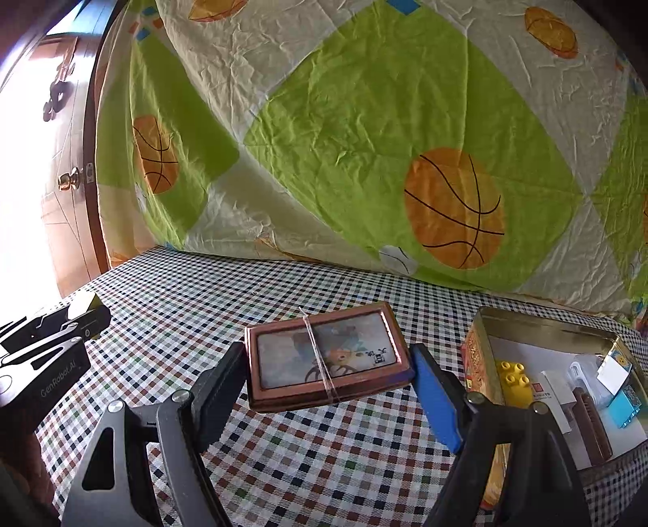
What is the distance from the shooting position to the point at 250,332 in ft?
0.363

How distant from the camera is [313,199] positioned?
0.337m

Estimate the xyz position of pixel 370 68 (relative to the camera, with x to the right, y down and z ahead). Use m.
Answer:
(0.055, -0.265, 0.226)

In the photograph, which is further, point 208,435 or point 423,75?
point 423,75

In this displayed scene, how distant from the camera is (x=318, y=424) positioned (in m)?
0.164

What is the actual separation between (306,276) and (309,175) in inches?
5.82

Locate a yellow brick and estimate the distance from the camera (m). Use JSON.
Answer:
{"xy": [514, 380], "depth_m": 0.139}

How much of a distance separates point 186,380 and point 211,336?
0.065m

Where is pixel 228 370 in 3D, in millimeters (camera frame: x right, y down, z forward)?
(-37, 35, 85)

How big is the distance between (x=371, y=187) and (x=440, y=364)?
22.5 cm

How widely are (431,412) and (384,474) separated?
0.094m

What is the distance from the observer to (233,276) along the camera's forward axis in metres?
0.364

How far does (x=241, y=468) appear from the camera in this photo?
12.4 centimetres

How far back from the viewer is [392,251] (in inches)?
13.58

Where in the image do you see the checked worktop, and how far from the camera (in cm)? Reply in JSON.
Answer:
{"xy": [283, 465], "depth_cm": 13.0}

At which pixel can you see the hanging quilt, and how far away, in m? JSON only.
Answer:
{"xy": [364, 141], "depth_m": 0.275}

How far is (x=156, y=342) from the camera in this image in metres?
0.218

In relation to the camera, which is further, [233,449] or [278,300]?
[278,300]

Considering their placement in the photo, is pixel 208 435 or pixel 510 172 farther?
pixel 510 172

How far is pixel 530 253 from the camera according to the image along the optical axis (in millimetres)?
276

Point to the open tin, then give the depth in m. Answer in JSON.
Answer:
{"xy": [478, 324], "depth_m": 0.207}
